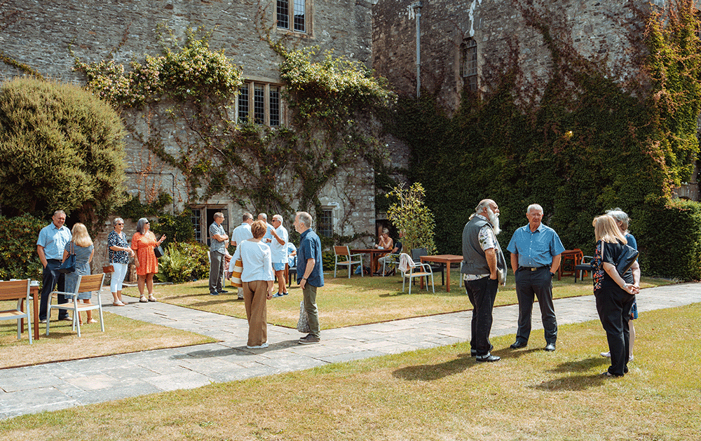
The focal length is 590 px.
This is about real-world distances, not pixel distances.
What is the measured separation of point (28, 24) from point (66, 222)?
15.3 feet

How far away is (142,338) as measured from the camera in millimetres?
7461

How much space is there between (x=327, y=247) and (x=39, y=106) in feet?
28.0

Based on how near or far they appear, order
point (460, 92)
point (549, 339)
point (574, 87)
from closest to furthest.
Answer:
point (549, 339) → point (574, 87) → point (460, 92)

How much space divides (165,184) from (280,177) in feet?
10.8

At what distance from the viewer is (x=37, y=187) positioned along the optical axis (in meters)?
12.2

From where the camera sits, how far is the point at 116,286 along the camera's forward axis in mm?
10453

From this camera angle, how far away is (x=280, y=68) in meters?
16.8

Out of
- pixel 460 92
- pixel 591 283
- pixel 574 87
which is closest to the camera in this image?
pixel 591 283

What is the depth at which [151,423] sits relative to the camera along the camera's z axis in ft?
13.8

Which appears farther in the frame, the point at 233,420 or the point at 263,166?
the point at 263,166

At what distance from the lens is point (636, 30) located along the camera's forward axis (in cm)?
1441

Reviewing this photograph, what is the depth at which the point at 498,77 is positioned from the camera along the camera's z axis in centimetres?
1739

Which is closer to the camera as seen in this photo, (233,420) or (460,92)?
(233,420)

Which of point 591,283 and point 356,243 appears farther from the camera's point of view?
point 356,243

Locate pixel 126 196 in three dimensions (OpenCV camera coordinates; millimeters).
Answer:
(-5429, -586, 14195)

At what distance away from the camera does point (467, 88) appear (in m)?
18.4

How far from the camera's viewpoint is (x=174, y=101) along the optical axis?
1523 centimetres

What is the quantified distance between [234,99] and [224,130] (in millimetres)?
943

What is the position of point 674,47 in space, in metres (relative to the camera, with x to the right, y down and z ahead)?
(7.99, -4.28, 14.44)

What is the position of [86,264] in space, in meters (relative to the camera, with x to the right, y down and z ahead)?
(-4.05, 0.68, 8.99)

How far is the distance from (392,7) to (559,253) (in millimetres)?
16696

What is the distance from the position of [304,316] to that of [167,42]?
35.4 feet
